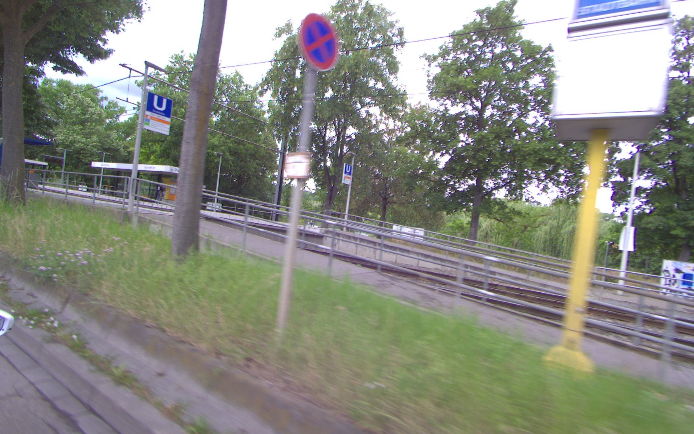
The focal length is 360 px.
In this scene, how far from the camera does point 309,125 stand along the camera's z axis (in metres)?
2.83

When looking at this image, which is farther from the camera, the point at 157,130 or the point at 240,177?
the point at 240,177

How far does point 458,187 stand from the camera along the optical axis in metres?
19.2

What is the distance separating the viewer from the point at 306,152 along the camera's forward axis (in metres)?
2.77

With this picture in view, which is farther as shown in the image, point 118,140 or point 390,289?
point 118,140

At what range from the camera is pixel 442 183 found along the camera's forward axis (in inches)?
771

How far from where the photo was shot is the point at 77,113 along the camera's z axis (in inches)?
1807

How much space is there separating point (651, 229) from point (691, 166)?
307 centimetres

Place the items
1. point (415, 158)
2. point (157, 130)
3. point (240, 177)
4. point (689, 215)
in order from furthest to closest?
point (240, 177) > point (415, 158) > point (689, 215) > point (157, 130)

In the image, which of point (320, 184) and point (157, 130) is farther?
point (320, 184)

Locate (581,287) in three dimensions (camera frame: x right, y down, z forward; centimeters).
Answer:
(219, 55, 334)

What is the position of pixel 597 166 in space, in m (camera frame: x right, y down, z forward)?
(2.32, -0.54, 3.33)

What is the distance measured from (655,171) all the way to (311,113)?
16.9 m

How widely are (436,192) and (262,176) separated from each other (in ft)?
80.6

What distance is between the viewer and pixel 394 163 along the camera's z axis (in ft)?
79.2

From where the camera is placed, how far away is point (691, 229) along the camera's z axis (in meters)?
14.6

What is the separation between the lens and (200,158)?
17.1 feet

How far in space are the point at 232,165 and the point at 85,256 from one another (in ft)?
91.7

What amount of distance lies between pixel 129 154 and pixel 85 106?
7429mm

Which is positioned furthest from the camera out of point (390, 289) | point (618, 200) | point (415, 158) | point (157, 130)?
point (415, 158)

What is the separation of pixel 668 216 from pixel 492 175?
8.35 metres

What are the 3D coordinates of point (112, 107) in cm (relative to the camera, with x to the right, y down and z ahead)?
(-3844, -1867, 5817)

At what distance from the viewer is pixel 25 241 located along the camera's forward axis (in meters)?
5.14
